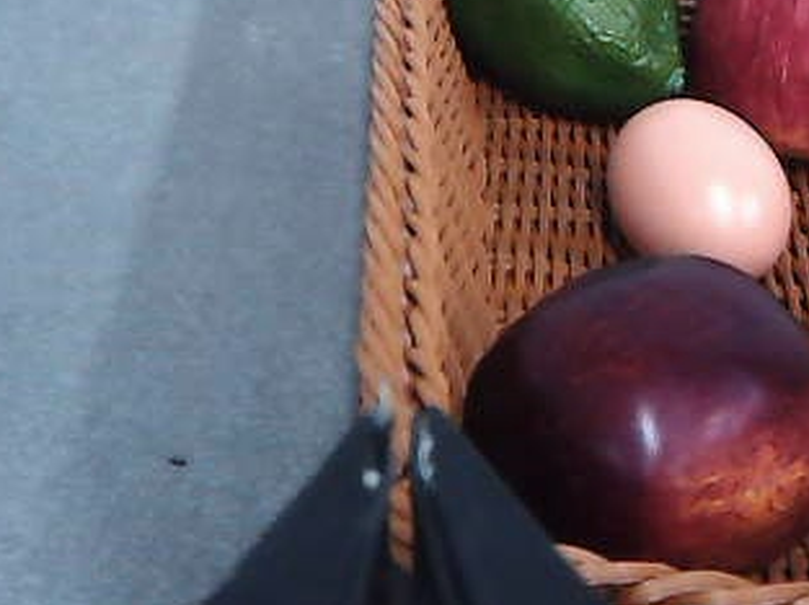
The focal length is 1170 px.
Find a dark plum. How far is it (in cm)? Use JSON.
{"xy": [660, 412], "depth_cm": 20.0}
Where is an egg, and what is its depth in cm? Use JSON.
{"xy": [699, 184], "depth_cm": 29.1}
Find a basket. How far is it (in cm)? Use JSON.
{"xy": [432, 195], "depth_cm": 24.9}
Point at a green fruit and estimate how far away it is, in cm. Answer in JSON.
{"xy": [564, 6], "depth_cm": 34.8}
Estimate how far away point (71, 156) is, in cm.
34.7
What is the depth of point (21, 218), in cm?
32.2
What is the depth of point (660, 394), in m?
0.20
